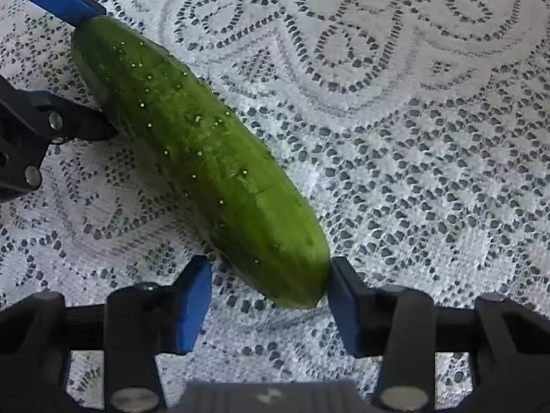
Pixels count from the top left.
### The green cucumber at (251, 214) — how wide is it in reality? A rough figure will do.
3 cm

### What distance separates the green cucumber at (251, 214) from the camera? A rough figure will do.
13 cm

